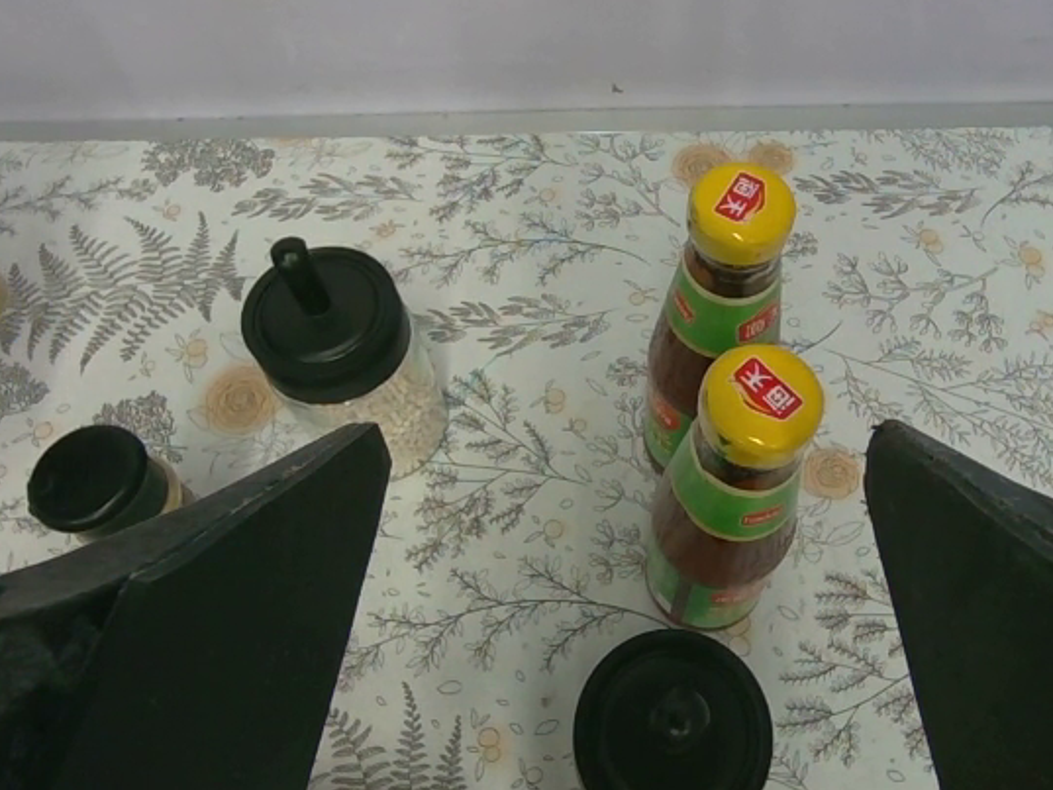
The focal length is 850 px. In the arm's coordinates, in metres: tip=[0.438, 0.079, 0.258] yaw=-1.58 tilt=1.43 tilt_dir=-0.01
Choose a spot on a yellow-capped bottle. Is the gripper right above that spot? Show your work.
Yellow-capped bottle: pixel (718, 316)
Spot straight below the gripper: (625, 630)
Gap right in the picture ≈ 0.031 m
Gap up in the picture ≈ 0.093 m
Picture right, in the arm's axes = (cos(yaw), sin(yaw)) = (cos(-1.58), sin(-1.58)) = (-0.009, -1.000)
Picture up, in the arm's axes = (-sin(yaw), cos(yaw)) = (1.000, -0.009)
Move = gap right × picture right + gap up × picture up = 0.031 × (-0.009, -1.000) + 0.093 × (1.000, -0.009) = (0.093, -0.032) m
Goal = tip + move = (0.438, 0.079) + (0.093, -0.032) = (0.531, 0.047) m
Distance to move = √(0.093² + (-0.032)²) = 0.098 m
Lined up (within 0.02 m)? 0.098 ≥ 0.02, so no
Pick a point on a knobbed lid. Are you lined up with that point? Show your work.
Knobbed lid: pixel (326, 318)
Spot straight below the gripper: (625, 630)
Gap right in the picture ≈ -0.116 m
Gap up in the picture ≈ 0.116 m
Picture right, in the arm's axes = (cos(yaw), sin(yaw)) = (cos(-1.58), sin(-1.58)) = (-0.009, -1.000)
Picture up, in the arm's axes = (-sin(yaw), cos(yaw)) = (1.000, -0.009)
Move = gap right × picture right + gap up × picture up = -0.116 × (-0.009, -1.000) + 0.116 × (1.000, -0.009) = (0.117, 0.115) m
Goal = tip + move = (0.438, 0.079) + (0.117, 0.115) = (0.555, 0.194) m
Distance to move = √(0.117² + 0.115²) = 0.164 m
Lined up (within 0.02 m)? 0.164 ≥ 0.02, so no
